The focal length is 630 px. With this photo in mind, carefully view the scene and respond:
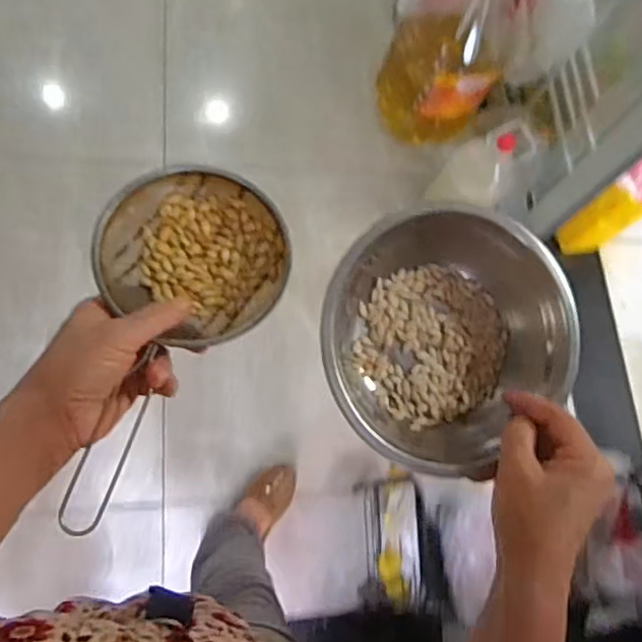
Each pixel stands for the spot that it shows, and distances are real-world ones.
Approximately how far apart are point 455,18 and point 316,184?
1.726ft

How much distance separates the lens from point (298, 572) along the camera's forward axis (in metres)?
1.220

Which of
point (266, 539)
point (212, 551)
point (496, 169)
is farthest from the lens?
point (496, 169)

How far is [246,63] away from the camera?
166.4 cm

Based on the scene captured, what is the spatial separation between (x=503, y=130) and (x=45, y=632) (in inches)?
52.33

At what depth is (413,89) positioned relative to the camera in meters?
1.518

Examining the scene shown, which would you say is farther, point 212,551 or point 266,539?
point 266,539

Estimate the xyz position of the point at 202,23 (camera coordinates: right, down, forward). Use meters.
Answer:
(-0.305, -0.765, 1.610)

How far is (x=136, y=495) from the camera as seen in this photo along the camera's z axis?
4.065 ft

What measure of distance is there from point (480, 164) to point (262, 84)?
67.6 cm

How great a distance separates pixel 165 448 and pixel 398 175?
3.030 feet

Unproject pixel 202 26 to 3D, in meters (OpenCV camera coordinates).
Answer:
(-0.305, -0.757, 1.609)

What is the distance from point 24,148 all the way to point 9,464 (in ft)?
4.297

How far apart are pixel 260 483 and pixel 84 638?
0.908 m

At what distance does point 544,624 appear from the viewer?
0.371m

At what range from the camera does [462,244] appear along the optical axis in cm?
46.6

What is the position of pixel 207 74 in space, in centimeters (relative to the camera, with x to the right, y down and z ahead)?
(-29.6, -64.3, 163.2)

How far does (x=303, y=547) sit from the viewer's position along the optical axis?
48.95 inches

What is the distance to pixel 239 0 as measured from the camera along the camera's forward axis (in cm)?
164.5

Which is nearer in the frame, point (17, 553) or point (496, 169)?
point (17, 553)

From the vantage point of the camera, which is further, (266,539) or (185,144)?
(185,144)

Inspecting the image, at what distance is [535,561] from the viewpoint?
0.371 metres

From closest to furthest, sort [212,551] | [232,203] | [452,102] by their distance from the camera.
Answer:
[232,203], [212,551], [452,102]
